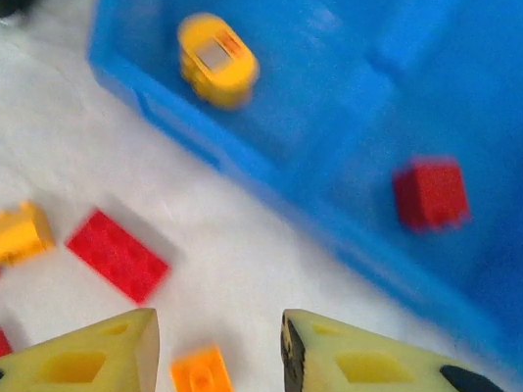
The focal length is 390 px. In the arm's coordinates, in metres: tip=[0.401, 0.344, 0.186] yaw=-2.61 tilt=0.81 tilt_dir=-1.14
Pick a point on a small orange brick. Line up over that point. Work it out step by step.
Small orange brick: pixel (202, 378)
Spot straight below the gripper: (194, 324)
Offset right in the image ≈ 0.004 m
Offset up in the image ≈ -0.029 m
Image right, in the arm's axes = (cos(yaw), sin(yaw)) = (cos(-2.61), sin(-2.61)) = (-0.862, -0.507)
Image up, in the arm's axes = (-sin(yaw), cos(yaw)) = (0.507, -0.862)
Move = offset right × image right + offset up × image up = 0.004 × (-0.862, -0.507) + (-0.029) × (0.507, -0.862) = (-0.018, 0.023) m
New position = tip + move = (0.401, 0.344) + (-0.018, 0.023) = (0.383, 0.367) m
Length of the move = √((-0.018)² + 0.023²) = 0.029 m
Lined up already (within 0.02 m)? 0.029 ≥ 0.02, so no
